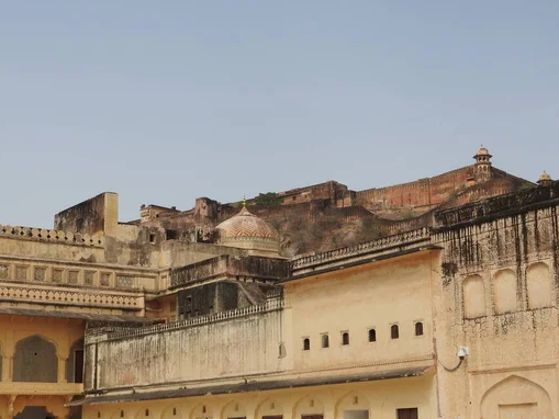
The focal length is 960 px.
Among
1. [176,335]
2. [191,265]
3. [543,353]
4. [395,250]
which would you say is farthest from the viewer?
[191,265]

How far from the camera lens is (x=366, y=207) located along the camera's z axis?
2268 inches

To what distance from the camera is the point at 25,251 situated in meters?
27.5

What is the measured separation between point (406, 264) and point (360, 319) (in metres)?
1.60

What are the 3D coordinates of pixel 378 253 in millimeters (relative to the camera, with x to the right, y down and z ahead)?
(1825, 822, 17631)

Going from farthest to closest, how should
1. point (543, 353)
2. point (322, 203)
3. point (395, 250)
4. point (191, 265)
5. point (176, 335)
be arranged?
point (322, 203) → point (191, 265) → point (176, 335) → point (395, 250) → point (543, 353)

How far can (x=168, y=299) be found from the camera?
28991 mm

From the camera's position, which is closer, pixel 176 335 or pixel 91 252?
pixel 176 335

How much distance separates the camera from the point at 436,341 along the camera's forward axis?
16.3 m

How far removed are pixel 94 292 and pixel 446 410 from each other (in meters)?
14.5

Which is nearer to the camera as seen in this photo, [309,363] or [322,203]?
[309,363]

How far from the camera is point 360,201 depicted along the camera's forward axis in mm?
58017

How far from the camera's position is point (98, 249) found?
94.3ft

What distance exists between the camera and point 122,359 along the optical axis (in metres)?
25.3

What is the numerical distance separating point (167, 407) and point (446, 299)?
959 centimetres

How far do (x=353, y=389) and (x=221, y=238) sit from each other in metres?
15.6

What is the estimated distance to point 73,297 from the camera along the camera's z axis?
2718 cm

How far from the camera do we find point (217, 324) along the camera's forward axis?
21931 millimetres

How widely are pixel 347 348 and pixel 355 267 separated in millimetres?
1577

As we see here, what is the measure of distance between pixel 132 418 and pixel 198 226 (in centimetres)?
3336

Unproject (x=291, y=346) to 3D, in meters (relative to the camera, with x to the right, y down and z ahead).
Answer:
(0.25, 2.82, 19.66)

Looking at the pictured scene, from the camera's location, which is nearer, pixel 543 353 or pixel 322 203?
pixel 543 353

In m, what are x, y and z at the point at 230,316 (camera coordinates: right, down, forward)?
(-1.12, 2.42, 21.57)
